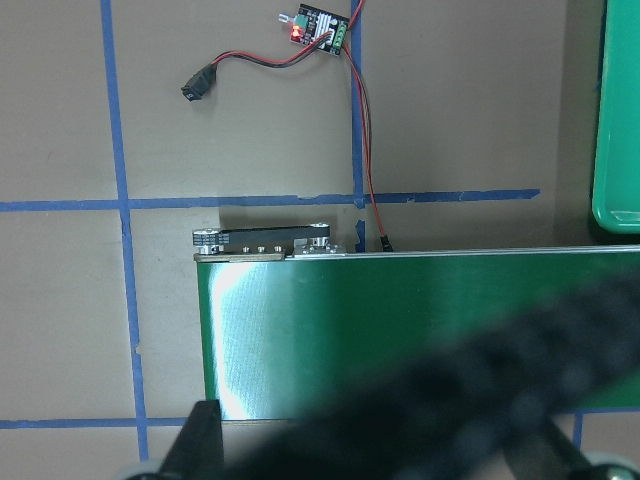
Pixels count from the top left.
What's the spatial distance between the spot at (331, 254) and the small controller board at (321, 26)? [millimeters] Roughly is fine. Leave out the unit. 219
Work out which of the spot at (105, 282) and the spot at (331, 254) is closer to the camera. spot at (331, 254)
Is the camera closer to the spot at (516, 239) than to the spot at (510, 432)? no
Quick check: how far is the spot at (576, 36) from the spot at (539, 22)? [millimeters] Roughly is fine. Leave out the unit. 39
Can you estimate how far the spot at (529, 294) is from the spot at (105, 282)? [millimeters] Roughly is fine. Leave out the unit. 419
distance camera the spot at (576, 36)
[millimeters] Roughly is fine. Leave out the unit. 451
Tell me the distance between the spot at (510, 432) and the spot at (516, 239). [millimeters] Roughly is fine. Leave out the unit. 374
